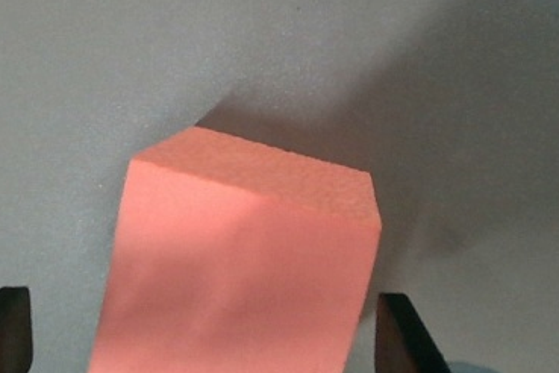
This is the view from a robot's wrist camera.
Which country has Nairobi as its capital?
Nairobi is the capital of Kenya.
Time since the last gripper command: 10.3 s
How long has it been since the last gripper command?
It has been 10.3 s since the last gripper command.
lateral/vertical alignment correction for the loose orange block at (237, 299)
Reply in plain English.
The offset is 0.9 centimetres right and 1.9 centimetres up.
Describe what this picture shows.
A salmon-orange block sits on a plain grey surface and casts a shadow, with dark gripper fingers showing at the lower edges.
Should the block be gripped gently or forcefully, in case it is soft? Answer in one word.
Gently
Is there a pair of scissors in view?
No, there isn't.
